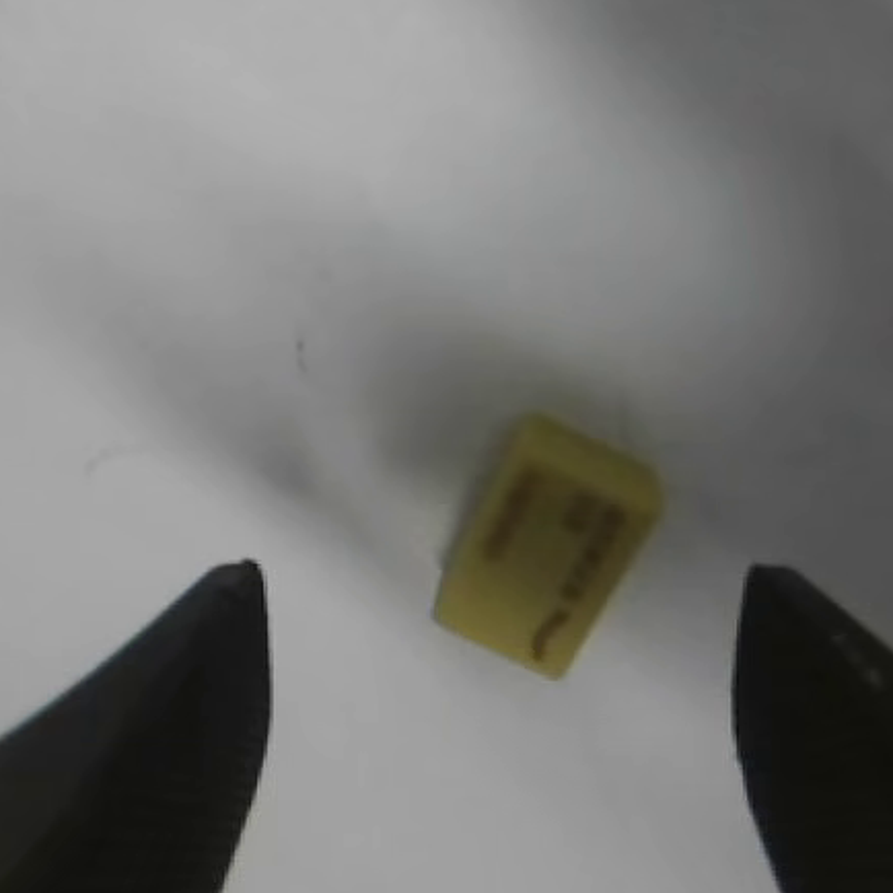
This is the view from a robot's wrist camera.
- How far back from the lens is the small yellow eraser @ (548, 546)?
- 14.3 cm
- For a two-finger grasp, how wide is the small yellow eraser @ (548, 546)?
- 2.6 cm
